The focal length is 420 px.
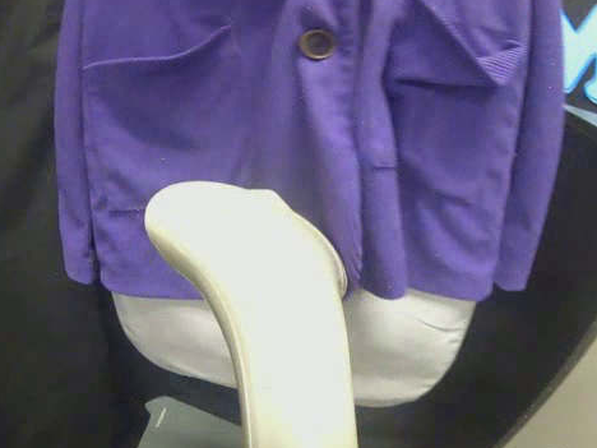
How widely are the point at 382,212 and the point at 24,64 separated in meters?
0.795

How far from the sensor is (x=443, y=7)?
0.769 feet

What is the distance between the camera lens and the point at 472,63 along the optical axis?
0.225 metres

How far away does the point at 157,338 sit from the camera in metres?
0.381

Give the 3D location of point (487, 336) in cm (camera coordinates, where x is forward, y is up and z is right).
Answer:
(52.6, -17.2, 26.9)

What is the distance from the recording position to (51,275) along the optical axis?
806mm

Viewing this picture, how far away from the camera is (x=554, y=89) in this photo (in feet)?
0.844

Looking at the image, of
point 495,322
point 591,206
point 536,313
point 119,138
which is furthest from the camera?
point 495,322

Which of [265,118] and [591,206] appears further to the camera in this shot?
[591,206]

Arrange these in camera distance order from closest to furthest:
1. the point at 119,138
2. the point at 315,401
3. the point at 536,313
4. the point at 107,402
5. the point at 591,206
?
the point at 315,401
the point at 119,138
the point at 591,206
the point at 536,313
the point at 107,402

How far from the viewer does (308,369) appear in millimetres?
108

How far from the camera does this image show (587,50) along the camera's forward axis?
64.0 cm

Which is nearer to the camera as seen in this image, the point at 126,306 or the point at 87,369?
the point at 126,306

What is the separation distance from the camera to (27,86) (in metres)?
0.660

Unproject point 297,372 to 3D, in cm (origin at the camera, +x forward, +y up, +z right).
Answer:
(10.8, -4.6, 0.0)

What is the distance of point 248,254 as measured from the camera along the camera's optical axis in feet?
0.436

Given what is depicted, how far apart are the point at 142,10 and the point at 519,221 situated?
0.343 meters

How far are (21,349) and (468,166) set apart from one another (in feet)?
3.160

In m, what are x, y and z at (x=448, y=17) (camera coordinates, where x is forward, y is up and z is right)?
(0.237, 0.166, 0.097)

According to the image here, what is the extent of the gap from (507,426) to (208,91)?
53.7cm

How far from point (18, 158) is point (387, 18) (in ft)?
2.499

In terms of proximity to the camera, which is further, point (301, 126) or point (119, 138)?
point (119, 138)

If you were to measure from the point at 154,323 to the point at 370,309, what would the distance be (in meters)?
0.203
